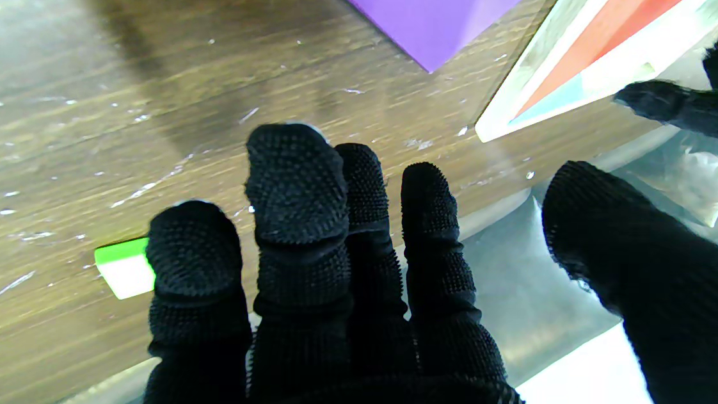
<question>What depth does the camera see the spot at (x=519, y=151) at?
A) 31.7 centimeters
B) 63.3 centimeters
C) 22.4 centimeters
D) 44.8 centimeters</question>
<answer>A</answer>
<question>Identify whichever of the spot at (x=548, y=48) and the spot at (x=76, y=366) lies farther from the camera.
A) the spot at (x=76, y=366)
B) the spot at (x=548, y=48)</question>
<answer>A</answer>
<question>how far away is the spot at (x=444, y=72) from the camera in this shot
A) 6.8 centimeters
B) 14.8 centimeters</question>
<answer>B</answer>
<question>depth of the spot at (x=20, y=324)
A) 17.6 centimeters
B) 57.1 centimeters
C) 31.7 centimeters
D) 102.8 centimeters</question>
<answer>A</answer>
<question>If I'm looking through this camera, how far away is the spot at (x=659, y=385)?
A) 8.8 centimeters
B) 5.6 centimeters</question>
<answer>B</answer>
